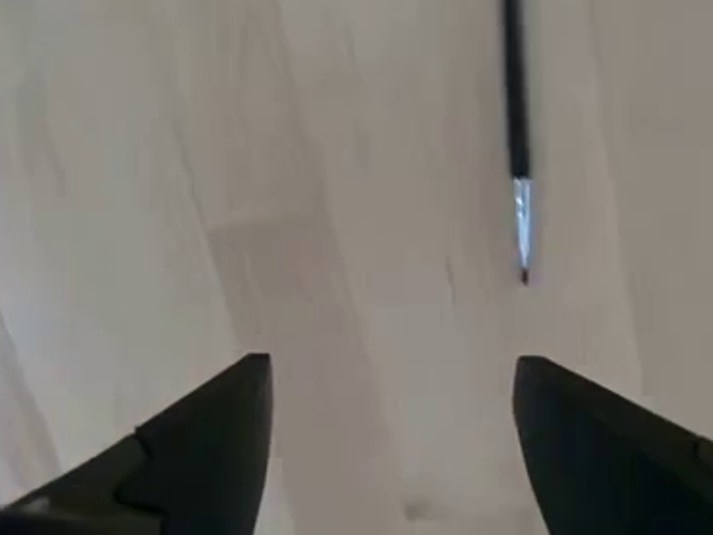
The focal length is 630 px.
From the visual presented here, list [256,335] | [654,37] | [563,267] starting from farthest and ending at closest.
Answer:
1. [256,335]
2. [563,267]
3. [654,37]

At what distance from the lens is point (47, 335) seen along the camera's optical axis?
247mm

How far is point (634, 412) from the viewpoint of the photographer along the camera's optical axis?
8.2cm

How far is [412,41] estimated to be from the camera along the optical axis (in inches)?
7.96

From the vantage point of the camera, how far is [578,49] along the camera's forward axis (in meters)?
0.20

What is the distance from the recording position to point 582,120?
20.3 centimetres

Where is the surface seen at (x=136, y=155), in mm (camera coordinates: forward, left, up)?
(223, 79, 40)

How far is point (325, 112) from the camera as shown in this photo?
21.1 centimetres

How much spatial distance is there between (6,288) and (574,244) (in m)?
0.21

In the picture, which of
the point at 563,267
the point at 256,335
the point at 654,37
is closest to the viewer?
the point at 654,37

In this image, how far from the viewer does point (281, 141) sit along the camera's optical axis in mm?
216

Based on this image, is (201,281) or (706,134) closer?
(706,134)

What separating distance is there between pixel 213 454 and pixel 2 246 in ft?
0.69

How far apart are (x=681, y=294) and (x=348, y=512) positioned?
14.9 centimetres

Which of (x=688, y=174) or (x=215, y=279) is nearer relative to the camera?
(x=688, y=174)

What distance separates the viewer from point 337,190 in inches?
8.57

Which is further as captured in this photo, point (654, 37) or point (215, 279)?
point (215, 279)

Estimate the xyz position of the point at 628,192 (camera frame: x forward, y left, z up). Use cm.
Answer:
(20.7, -8.9, 2.5)

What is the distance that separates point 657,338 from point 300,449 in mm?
138

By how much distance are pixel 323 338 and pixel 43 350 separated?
116mm

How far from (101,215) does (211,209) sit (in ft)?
0.14

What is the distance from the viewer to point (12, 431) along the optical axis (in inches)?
10.29

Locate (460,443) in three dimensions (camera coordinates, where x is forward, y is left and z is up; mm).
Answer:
(238, -39, -67)
